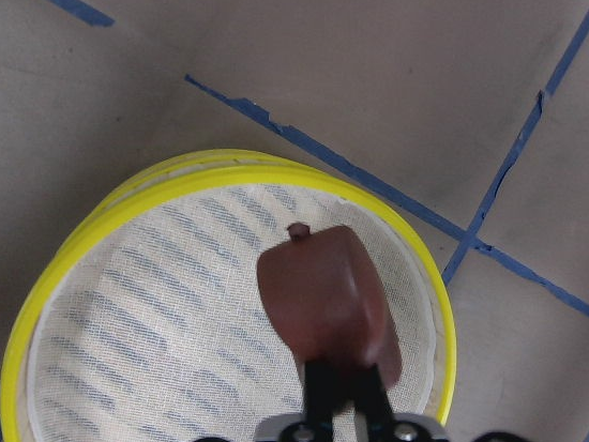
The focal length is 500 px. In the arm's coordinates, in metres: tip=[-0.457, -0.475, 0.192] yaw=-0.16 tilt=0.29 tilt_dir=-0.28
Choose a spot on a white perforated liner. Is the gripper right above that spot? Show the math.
White perforated liner: at (156, 351)
Spot straight below the gripper: (265, 295)
Offset right in the picture ≈ -0.058 m
Offset up in the picture ≈ -0.025 m
Picture right, in the arm's axes = (cos(yaw), sin(yaw)) = (cos(-0.16), sin(-0.16)) = (0.987, -0.159)
Picture up, in the arm's axes = (-sin(yaw), cos(yaw)) = (0.159, 0.987)
Move = offset right × picture right + offset up × picture up = -0.058 × (0.987, -0.159) + (-0.025) × (0.159, 0.987) = (-0.061, -0.015) m
New position = tip + move = (-0.457, -0.475) + (-0.061, -0.015) = (-0.518, -0.490) m
Length of the move = √((-0.061)² + (-0.015)²) = 0.063 m
Lined up (within 0.02 m)? 0.063 ≥ 0.02, so no
